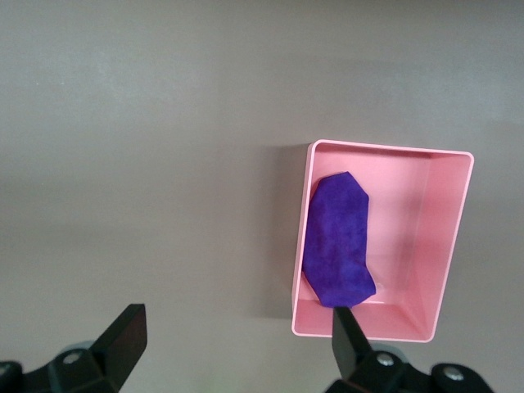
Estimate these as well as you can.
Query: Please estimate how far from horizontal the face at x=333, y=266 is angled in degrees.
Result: Approximately 23 deg
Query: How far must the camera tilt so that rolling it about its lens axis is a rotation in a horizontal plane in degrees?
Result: Approximately 13 deg
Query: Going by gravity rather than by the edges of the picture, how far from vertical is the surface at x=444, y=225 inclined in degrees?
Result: Approximately 4 deg
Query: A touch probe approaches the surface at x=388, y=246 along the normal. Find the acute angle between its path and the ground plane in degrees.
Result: Approximately 90 deg
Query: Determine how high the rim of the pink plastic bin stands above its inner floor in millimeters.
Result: Approximately 94 mm
